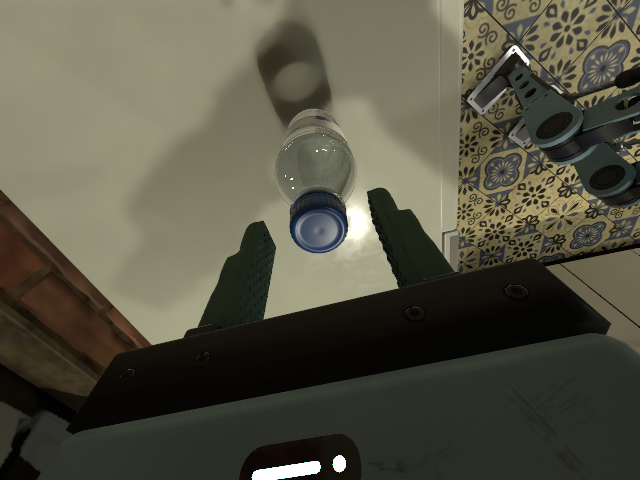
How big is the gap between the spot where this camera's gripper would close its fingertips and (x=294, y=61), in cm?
21.7

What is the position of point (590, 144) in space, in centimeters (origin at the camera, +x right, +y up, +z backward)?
(57.2, 20.2, -56.9)

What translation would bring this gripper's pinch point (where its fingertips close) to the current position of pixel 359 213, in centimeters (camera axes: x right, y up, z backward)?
(5.6, 2.6, -22.7)

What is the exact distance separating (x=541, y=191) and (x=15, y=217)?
1620 millimetres

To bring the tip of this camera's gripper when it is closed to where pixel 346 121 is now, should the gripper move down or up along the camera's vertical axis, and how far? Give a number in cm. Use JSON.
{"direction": "up", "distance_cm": 12.7}

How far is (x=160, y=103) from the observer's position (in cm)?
29.7

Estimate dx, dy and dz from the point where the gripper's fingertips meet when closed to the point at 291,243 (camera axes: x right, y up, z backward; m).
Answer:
(-0.042, -0.016, -0.251)

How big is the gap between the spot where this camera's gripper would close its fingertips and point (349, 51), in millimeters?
223

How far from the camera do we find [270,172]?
0.34 metres

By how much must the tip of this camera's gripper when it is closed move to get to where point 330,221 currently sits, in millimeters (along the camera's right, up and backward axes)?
(6, -1, 15)

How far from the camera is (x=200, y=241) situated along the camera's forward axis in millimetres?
396

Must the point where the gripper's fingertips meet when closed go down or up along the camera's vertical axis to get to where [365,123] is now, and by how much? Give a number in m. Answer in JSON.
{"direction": "up", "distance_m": 0.125}

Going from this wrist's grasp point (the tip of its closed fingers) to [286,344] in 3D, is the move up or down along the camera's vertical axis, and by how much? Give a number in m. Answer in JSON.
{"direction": "down", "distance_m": 0.035}

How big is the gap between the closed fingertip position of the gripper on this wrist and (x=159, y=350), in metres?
0.10

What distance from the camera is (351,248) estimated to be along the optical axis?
41.2 cm

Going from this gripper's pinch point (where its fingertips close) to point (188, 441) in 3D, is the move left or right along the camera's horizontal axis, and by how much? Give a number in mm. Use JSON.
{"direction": "left", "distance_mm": 23}

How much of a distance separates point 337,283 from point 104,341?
0.45 meters

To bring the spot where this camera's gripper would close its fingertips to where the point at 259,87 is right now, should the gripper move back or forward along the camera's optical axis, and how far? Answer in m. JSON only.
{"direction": "forward", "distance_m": 0.139}

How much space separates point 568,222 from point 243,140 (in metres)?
1.56

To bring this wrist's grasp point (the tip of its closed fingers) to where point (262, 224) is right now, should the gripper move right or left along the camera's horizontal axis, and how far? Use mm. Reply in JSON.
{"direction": "left", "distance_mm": 31}
